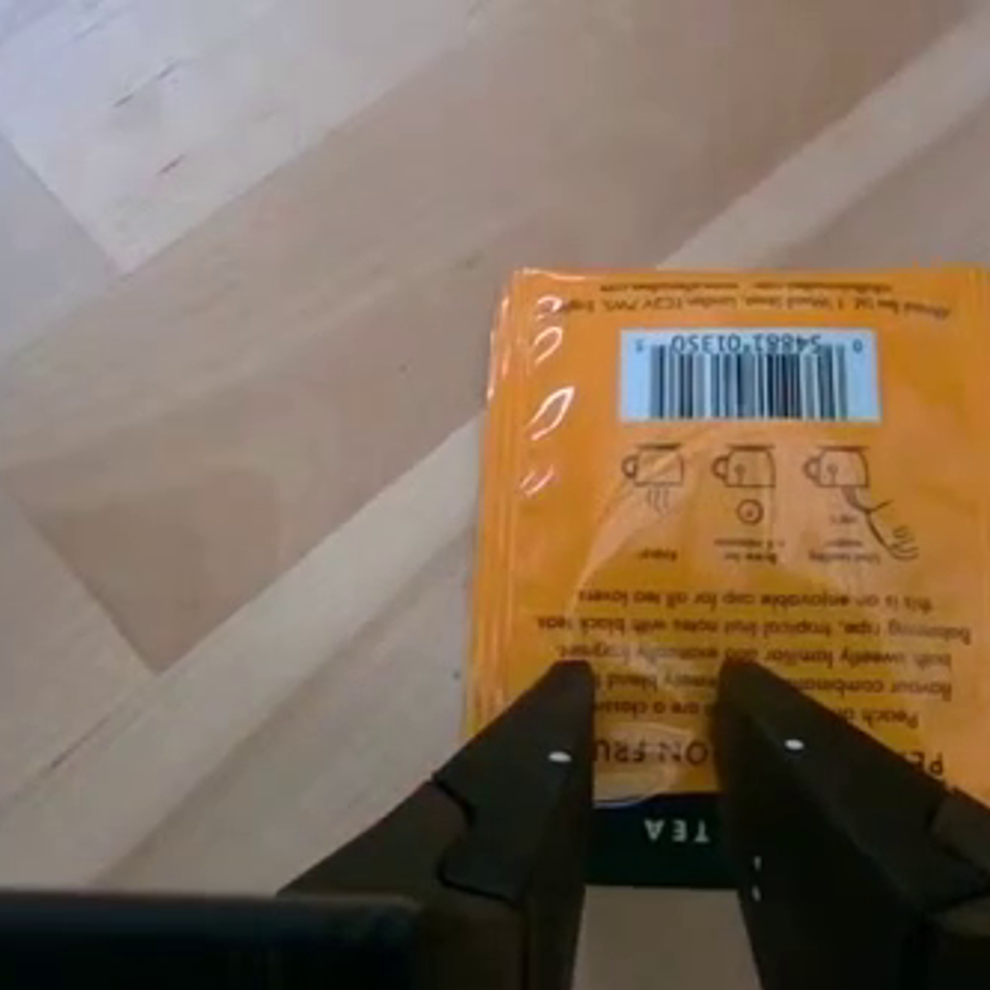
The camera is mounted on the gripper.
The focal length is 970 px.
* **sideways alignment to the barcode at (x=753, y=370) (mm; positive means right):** +12
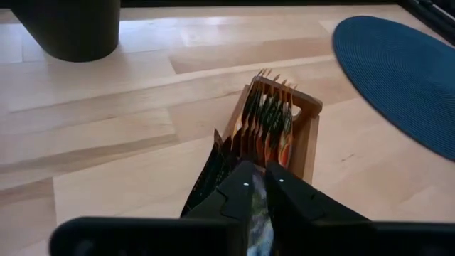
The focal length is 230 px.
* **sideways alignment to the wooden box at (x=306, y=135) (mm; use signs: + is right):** +60
